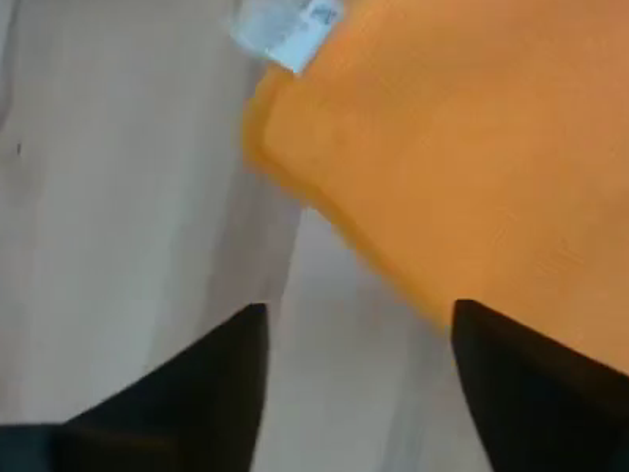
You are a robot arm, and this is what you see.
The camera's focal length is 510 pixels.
> Is the white tag at <292, 26> less than 8.5 centimetres from the camera?
Options: Yes | No
No
> How far apart, point to point, are the point at <150, 182> and the point at <495, 288>?
Options: 17 centimetres | 12 centimetres
12 centimetres
> Distance from the point at <382, 430> to the white tag at <292, 26>?
Options: 6 centimetres | 13 centimetres | 9 centimetres
13 centimetres
> How much distance separates the camera from the point at <495, 288>?
Options: 20 centimetres | 14 centimetres
14 centimetres
> How far into the scene is the point at <226, 150>, counting from the camera?
Options: 8 centimetres | 17 centimetres | 36 centimetres | 4 centimetres
17 centimetres
